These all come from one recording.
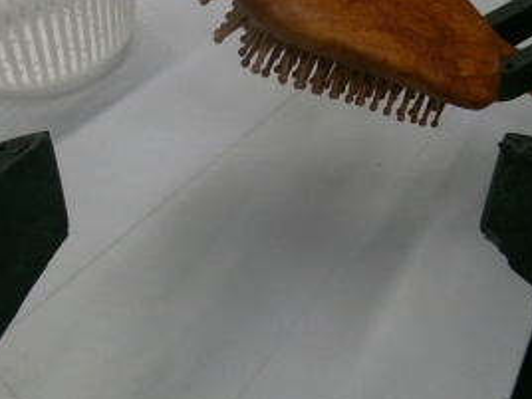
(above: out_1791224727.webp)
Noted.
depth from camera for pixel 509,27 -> Roughly 0.206 m.
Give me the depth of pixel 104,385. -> Roughly 0.180 m.
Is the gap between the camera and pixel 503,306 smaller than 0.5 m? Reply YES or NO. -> YES.
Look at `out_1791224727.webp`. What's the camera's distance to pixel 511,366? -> Roughly 0.240 m.
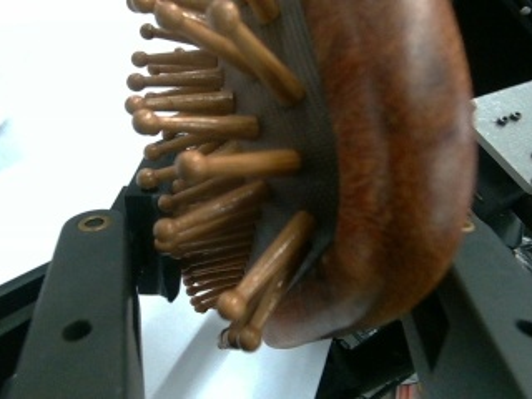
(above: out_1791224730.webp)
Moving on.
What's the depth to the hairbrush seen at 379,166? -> Roughly 0.054 m.
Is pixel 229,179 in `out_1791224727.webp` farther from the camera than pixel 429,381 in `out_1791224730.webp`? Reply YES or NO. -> YES.
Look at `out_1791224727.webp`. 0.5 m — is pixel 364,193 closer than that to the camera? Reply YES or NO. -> YES.
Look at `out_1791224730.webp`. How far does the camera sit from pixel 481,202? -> Roughly 0.211 m.
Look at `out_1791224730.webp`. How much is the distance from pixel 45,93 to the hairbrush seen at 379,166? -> Roughly 0.298 m.
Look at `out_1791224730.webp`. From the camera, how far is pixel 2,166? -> Roughly 0.215 m.
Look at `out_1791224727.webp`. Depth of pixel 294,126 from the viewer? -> Roughly 0.287 m.
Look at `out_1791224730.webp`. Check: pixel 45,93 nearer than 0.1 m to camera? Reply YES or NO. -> NO.
